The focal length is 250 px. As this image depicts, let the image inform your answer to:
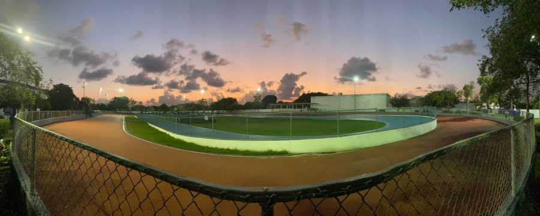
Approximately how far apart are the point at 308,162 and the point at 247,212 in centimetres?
470

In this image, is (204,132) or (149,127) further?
(149,127)

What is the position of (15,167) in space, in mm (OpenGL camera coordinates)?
(-5526, -1292, -5406)

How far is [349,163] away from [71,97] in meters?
86.9

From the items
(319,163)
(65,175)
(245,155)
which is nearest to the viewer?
(65,175)

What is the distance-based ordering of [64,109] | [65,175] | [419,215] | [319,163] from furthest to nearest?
[64,109]
[319,163]
[65,175]
[419,215]

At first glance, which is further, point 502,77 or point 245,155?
point 502,77

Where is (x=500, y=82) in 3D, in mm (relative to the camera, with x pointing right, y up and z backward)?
(15850, 1777, -17125)

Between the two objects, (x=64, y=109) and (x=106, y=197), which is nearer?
(x=106, y=197)

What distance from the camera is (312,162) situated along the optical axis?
9312 millimetres

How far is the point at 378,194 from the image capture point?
18.5 feet

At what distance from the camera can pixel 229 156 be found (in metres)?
10.6

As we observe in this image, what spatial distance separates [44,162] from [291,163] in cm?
823

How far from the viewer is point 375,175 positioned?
1.35m

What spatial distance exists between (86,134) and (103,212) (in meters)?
17.7

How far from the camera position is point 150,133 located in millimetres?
19594

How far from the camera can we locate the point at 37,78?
33469mm

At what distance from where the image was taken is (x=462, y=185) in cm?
588

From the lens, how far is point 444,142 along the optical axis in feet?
42.7

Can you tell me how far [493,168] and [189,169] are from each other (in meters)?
9.47

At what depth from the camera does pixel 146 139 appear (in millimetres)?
15883

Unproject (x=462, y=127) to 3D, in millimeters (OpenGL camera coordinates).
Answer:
(15919, -1584, -20516)

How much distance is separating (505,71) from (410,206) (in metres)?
16.7
